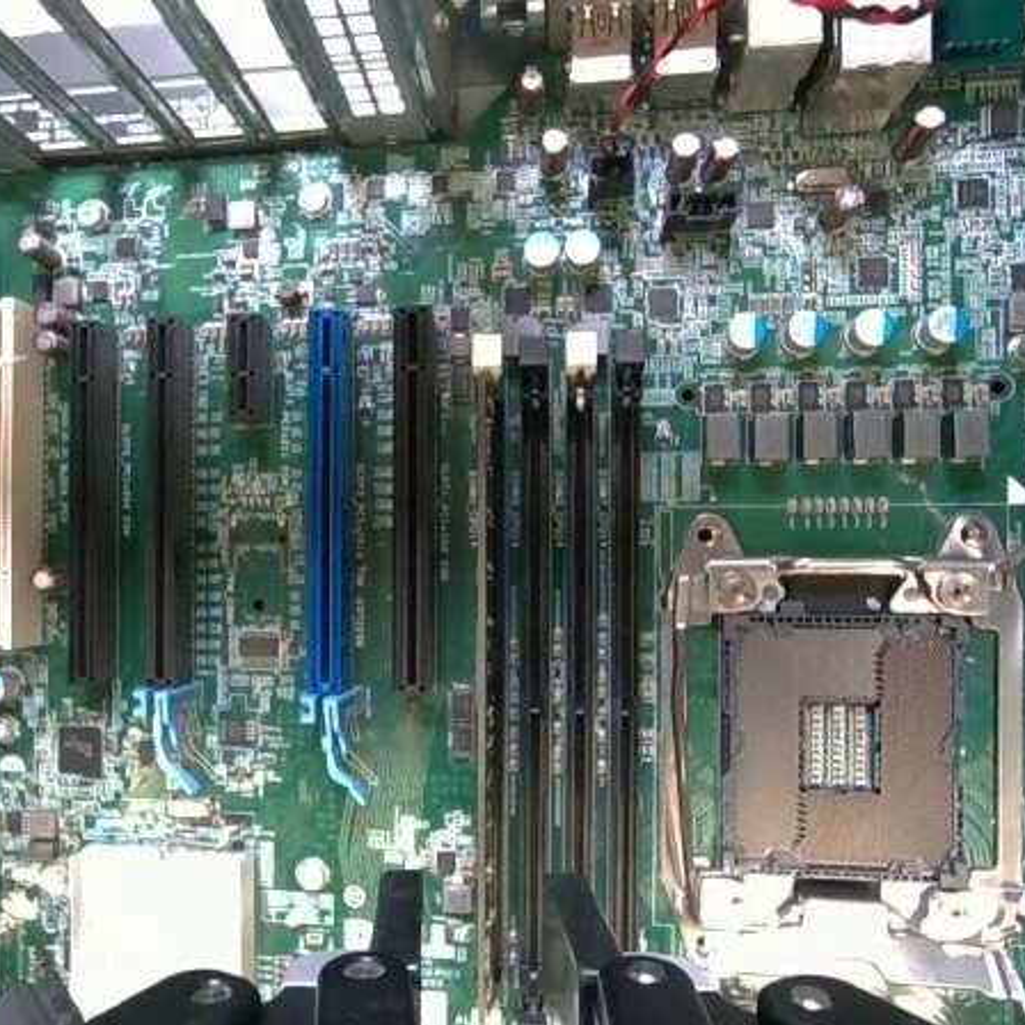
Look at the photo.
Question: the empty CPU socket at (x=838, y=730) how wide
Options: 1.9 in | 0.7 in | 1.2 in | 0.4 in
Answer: 1.9 in

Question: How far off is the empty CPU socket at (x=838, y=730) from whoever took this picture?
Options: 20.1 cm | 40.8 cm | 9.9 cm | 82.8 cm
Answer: 20.1 cm

